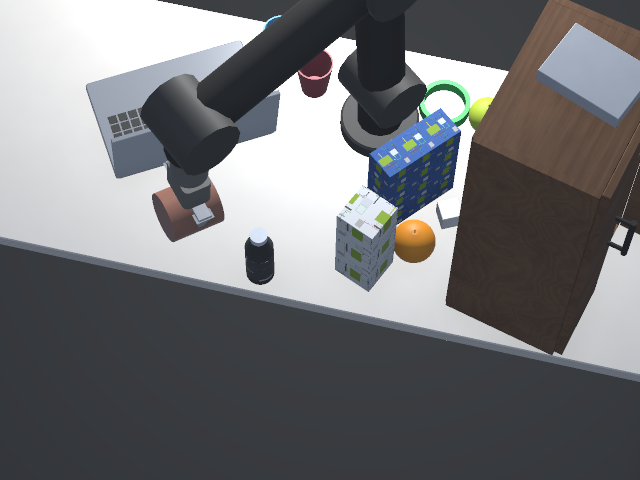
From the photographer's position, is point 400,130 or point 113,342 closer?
point 400,130

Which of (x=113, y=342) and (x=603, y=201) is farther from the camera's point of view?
(x=113, y=342)

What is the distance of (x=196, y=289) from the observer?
4.111 meters

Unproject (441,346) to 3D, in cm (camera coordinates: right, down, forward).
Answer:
(26.1, 22.8, 405.6)

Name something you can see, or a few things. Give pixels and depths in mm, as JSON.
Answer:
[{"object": "bottle", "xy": [259, 257], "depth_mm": 3219}]

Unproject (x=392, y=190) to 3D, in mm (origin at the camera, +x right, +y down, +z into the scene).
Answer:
(124, -84, 3226)

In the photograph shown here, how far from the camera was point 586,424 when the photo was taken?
3979mm

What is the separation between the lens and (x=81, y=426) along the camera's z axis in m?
3.968

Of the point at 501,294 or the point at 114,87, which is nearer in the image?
the point at 501,294

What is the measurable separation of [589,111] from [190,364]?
4.855 feet

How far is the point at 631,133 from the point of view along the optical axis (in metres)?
2.784

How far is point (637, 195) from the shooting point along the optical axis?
3253mm

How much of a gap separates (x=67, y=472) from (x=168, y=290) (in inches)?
18.10

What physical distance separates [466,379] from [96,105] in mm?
1064

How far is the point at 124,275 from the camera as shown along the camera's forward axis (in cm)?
412.4

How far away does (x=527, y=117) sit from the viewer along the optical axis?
9.169 ft

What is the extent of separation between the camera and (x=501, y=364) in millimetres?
4038

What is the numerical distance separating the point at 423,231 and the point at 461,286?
13.7cm
